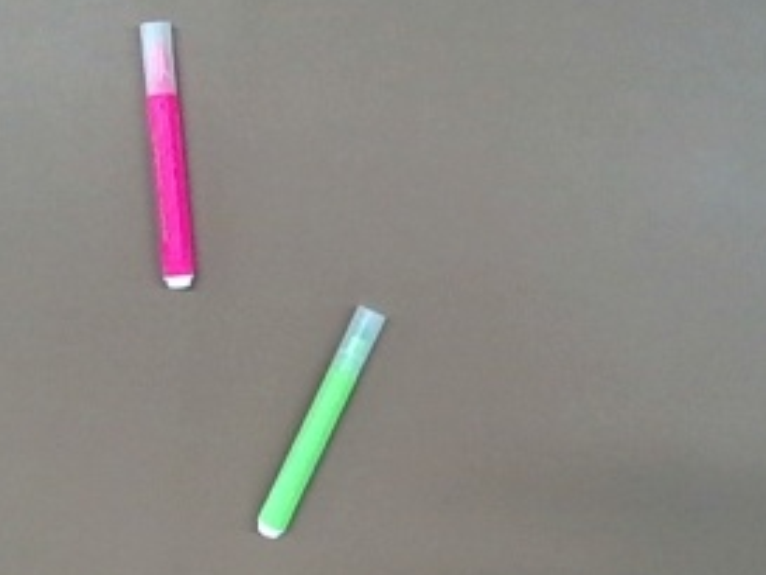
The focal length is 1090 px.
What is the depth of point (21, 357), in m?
0.57
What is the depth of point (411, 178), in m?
0.55
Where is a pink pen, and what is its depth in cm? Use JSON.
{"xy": [155, 35], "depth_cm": 53.7}
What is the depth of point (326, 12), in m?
0.54
